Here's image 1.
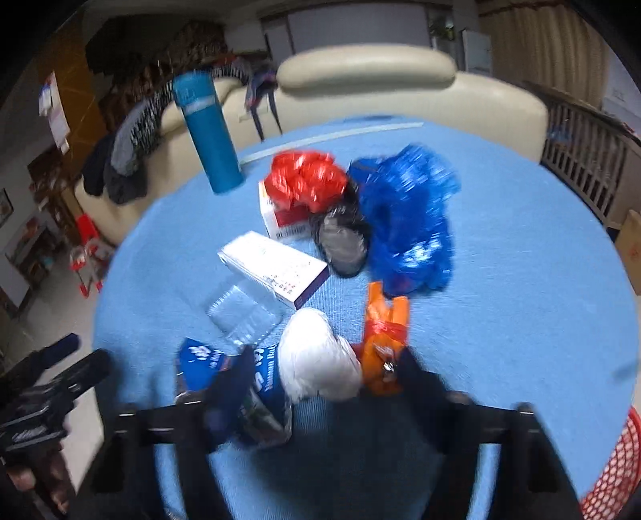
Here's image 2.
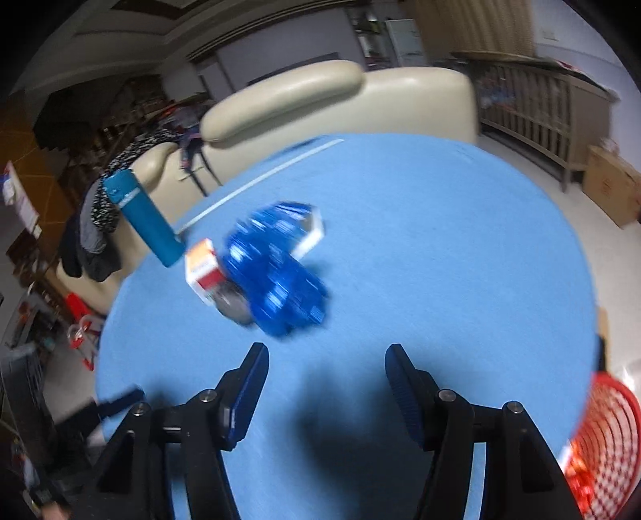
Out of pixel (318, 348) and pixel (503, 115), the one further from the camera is pixel (503, 115).
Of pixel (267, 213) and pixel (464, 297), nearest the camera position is pixel (464, 297).
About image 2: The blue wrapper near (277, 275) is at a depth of nineteen centimetres.
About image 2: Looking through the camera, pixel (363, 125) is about sixty-two centimetres away.
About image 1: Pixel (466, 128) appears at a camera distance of fifty-three centimetres.
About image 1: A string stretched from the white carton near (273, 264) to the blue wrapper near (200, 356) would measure ten centimetres.
